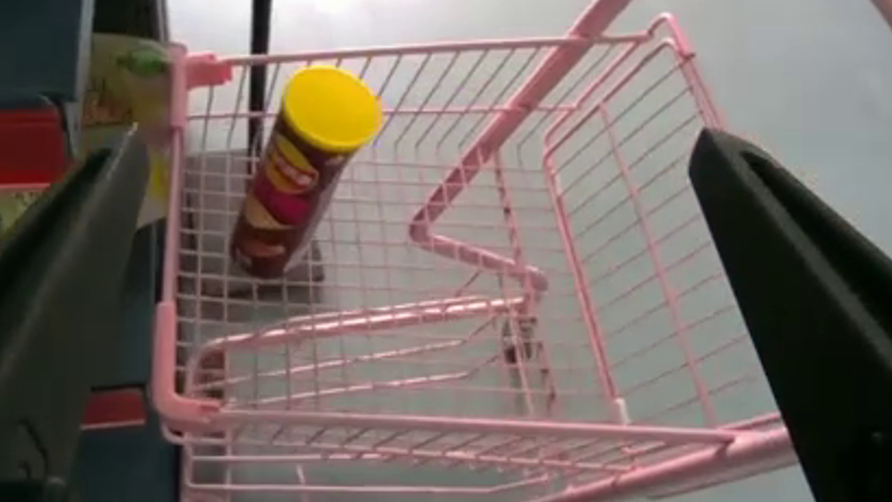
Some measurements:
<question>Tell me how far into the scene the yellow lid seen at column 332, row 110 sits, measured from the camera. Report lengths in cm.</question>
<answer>49 cm</answer>
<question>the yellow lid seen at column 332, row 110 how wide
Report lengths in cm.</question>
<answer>7 cm</answer>
